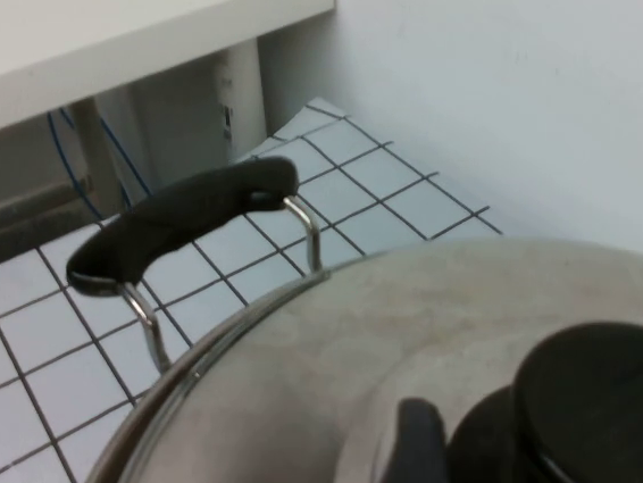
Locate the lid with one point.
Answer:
[303, 375]

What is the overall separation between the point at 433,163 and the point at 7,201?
3.892 ft

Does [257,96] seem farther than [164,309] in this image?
Yes

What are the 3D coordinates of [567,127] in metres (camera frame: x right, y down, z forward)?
(0.150, -0.069, 0.421)

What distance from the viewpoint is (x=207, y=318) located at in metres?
0.382

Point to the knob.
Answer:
(610, 415)

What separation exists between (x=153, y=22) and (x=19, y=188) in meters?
1.114

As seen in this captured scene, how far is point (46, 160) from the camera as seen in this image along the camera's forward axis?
1.442 metres

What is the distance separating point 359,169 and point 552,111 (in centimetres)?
13.4

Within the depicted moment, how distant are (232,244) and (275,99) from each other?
297mm

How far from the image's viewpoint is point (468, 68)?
0.464m

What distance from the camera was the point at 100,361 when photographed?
0.374 meters

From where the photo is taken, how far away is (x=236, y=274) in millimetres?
406

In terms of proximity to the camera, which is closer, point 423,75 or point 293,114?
point 423,75

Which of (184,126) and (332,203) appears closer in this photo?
(332,203)

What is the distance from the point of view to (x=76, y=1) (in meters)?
0.485

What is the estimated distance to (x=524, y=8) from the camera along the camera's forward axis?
1.349 ft

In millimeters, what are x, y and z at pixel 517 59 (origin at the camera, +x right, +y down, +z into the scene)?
(122, -113, 430)

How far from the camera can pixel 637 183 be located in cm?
39.7
